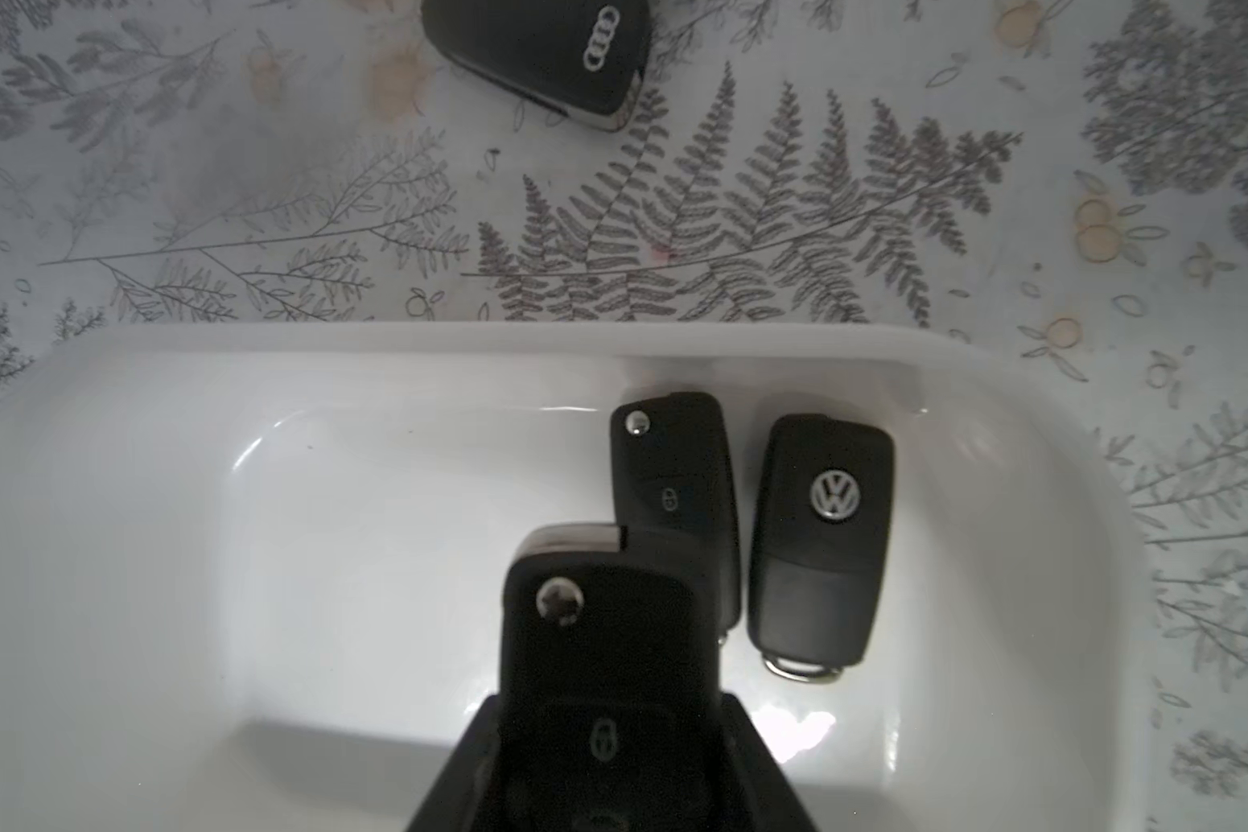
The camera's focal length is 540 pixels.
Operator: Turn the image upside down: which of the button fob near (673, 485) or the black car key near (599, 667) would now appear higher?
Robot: The black car key.
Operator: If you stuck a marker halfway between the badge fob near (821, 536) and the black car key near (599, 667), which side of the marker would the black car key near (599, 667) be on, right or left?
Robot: Left.
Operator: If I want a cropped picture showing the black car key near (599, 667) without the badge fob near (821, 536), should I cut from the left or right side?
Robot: Right.
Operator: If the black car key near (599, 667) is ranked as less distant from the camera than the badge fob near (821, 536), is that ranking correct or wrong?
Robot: Correct.
